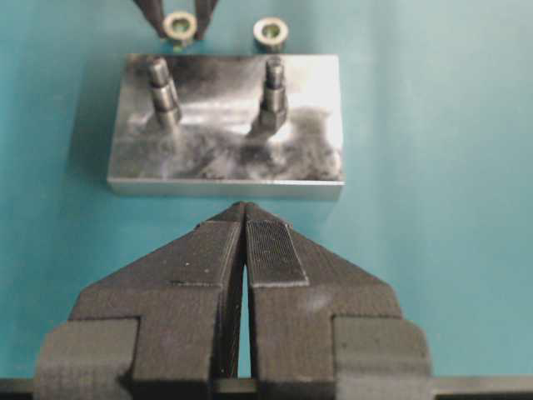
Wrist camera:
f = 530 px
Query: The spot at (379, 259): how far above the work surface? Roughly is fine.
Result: 0 cm
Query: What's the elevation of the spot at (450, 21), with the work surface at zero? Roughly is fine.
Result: 0 cm
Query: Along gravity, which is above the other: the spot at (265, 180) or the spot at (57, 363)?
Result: The spot at (57, 363)
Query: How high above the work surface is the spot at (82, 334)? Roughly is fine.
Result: 25 cm
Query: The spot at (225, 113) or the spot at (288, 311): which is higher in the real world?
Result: The spot at (288, 311)
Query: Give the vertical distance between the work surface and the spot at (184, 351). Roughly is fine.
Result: 25 cm
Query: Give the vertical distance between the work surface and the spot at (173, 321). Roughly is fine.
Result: 25 cm
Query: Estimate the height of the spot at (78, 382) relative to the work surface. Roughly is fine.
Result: 25 cm
